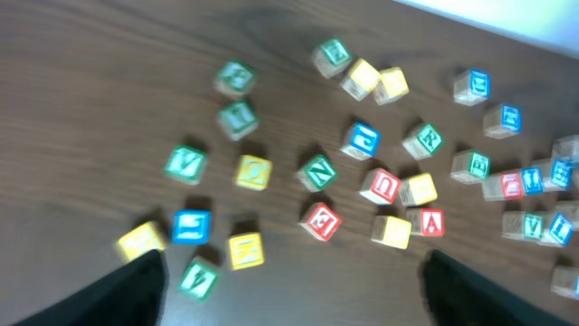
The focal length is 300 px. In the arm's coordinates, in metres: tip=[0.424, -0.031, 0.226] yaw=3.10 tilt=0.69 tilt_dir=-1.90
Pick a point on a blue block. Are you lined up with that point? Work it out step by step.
Blue block: pixel (192, 220)
Going straight down, the gripper lands at: (242, 237)
Gap right in the picture ~ -0.049 m
Gap up in the picture ~ 0.016 m
Picture right, in the arm's axes = (cos(yaw), sin(yaw)) = (cos(3.10), sin(3.10)) = (-0.999, 0.042)
Picture up, in the arm's axes = (-sin(yaw), cos(yaw)) = (-0.042, -0.999)
Move = gap right * picture right + gap up * picture up = -0.049 * (-0.999, 0.042) + 0.016 * (-0.042, -0.999) = (0.048, -0.018) m
Goal = tip + move = (0.424, -0.031) + (0.048, -0.018) = (0.472, -0.049) m
Distance to move = sqrt(0.048**2 + (-0.018)**2) = 0.051 m
Lined up (within 0.02 m)? 0.051 >= 0.02, so no
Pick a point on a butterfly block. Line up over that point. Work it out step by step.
Butterfly block: pixel (473, 81)
Going straight down, the gripper lands at: (242, 237)
Gap right in the picture ~ 0.290 m
Gap up in the picture ~ 0.197 m
Picture right, in the arm's axes = (cos(yaw), sin(yaw)) = (cos(3.10), sin(3.10)) = (-0.999, 0.042)
Picture up, in the arm's axes = (-sin(yaw), cos(yaw)) = (-0.042, -0.999)
Move = gap right * picture right + gap up * picture up = 0.290 * (-0.999, 0.042) + 0.197 * (-0.042, -0.999) = (-0.298, -0.185) m
Goal = tip + move = (0.424, -0.031) + (-0.298, -0.185) = (0.126, -0.216) m
Distance to move = sqrt((-0.298)**2 + (-0.185)**2) = 0.351 m
Lined up already (within 0.02 m)? 0.351 >= 0.02, so no
